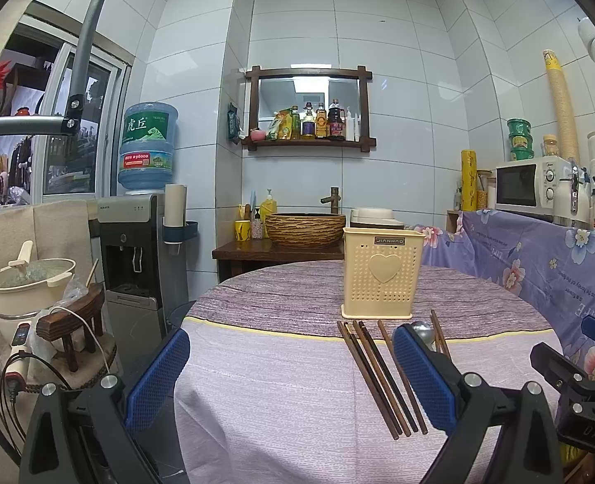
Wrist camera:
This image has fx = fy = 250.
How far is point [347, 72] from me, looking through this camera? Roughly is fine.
Looks like 129 cm.
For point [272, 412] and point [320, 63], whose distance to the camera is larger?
Point [320, 63] sits farther back.
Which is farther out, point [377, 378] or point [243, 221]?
Point [243, 221] is further.
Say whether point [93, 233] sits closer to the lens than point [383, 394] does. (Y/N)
N
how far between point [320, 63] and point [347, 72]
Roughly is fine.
Straight line: 20 cm.
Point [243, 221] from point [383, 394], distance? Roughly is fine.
approx 123 cm
